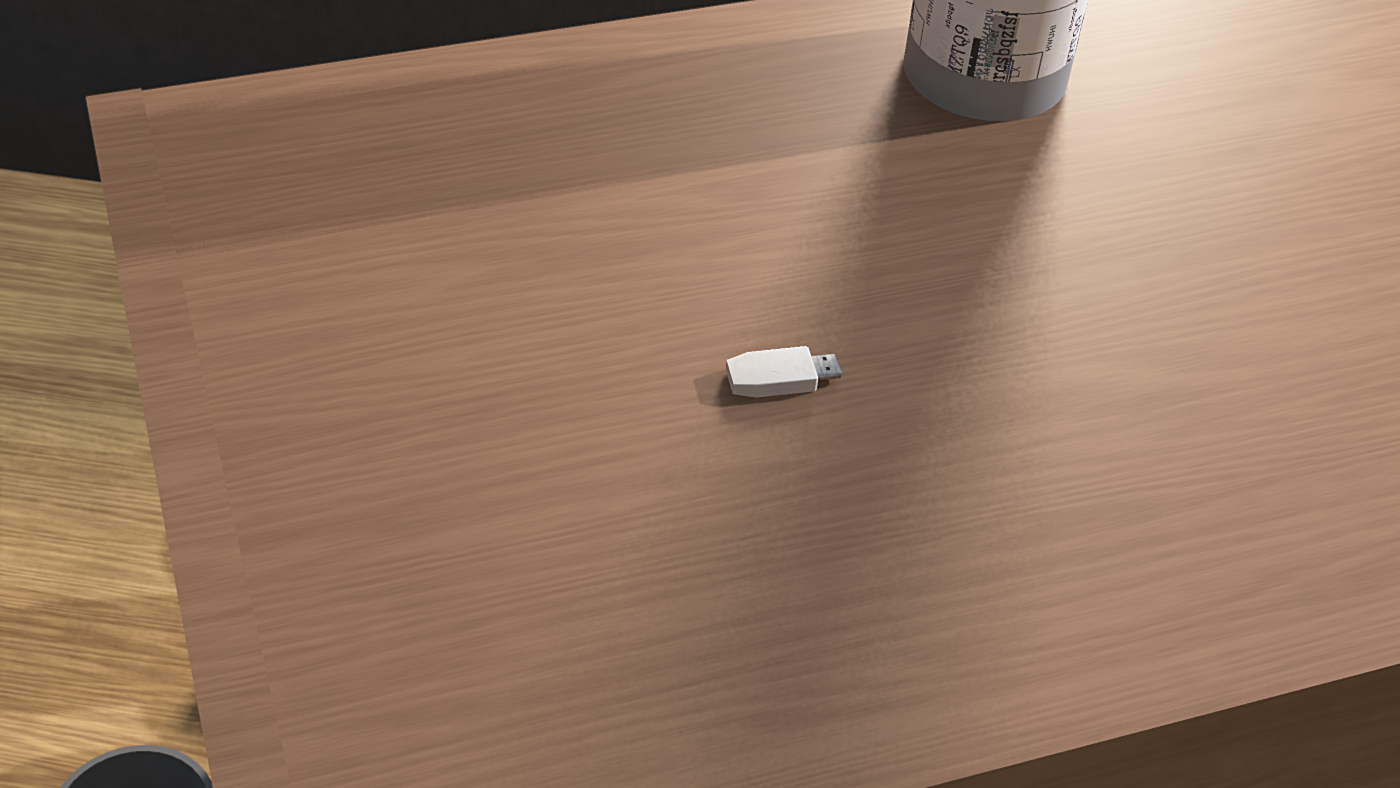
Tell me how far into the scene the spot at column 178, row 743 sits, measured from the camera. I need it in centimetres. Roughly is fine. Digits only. 96
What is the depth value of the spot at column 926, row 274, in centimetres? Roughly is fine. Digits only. 55
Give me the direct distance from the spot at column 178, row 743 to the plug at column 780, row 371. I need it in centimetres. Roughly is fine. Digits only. 55
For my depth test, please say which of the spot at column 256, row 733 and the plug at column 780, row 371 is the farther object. plug at column 780, row 371
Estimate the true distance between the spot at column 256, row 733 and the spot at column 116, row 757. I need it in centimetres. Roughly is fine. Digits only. 43
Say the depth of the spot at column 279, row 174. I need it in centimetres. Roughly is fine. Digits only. 56
